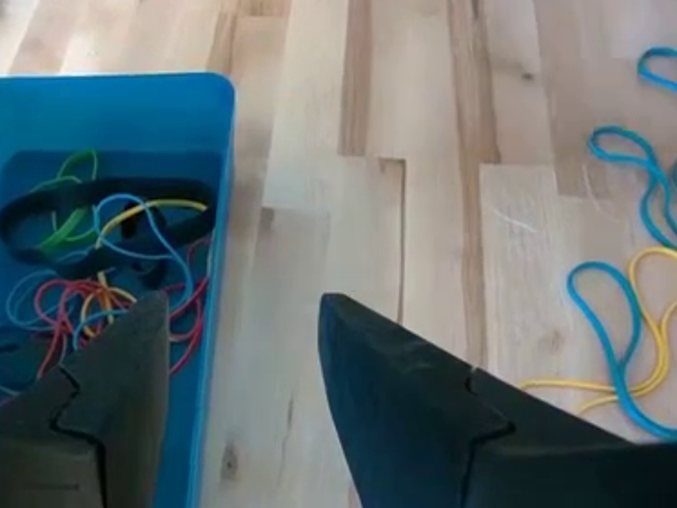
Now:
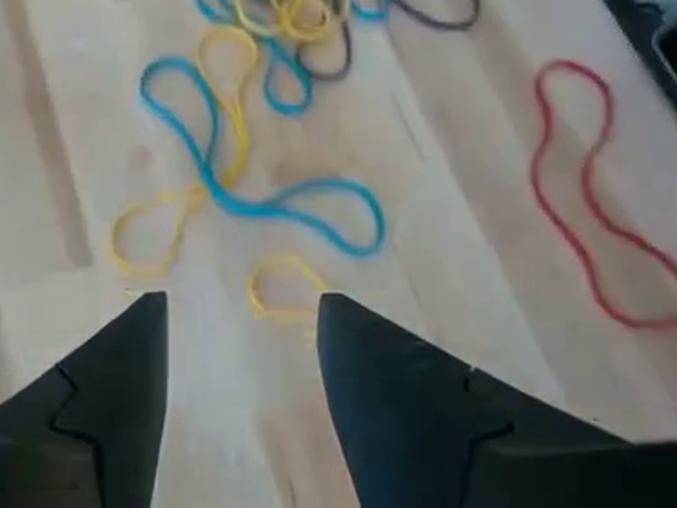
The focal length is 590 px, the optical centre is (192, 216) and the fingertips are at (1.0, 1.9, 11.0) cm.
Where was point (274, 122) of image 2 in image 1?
out of view
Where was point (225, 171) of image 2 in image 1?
[637, 383]
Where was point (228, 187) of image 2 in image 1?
[636, 397]
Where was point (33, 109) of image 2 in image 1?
[466, 267]
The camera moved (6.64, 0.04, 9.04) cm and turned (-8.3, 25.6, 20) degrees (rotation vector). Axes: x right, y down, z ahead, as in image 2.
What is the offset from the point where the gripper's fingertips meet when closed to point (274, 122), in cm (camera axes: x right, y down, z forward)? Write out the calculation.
Match in image 1: out of view, so can't triangulate
Depth ≈ 28.7 cm
Right of the camera = (x - centre x) * depth / focal length = (274 - 192) * 28.7 / 590 = 4.0 cm
Down from the camera = (y - centre y) * depth / focal length = (122 - 216) * 28.7 / 590 = -4.6 cm
Offset = (right, down, depth) - fingertips = (4.0, -4.6, 28.7) - (1.0, 1.9, 11.0) = (3.0, -6.5, 17.7) cm
Between the fingers? no
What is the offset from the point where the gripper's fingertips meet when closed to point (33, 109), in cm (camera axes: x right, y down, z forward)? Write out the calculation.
Match in image 1: (466, 267)
Lens distortion: small
Corrected for the turn = (466, 267) rotated by (8.3, -25.6, -20) degrees = (177, 136)
Parallax in x = 177 - 33 = 144 px
Pixels from centre = 177 - 192 = -15 px
Depth = (focal length * move right - pixels from centre * move ahead) / parallax = (590 * 6.64 - (-15) * 9.04) / 144 = (3917.6 - (-135.6)) / 144 = 4053.2 / 144 = 28.1 cm
Right of the camera = (x - centre x) * depth / focal length = (33 - 192) * 28.1 / 590 = -7.6 cm
Down from the camera = (y - centre y) * depth / focal length = (109 - 216) * 28.1 / 590 = -5.1 cm
Offset = (right, down, depth) - fingertips = (-7.6, -5.1, 28.1) - (1.0, 1.9, 11.0) = (-8.6, -7.0, 17.1) cm
Between the fingers? no
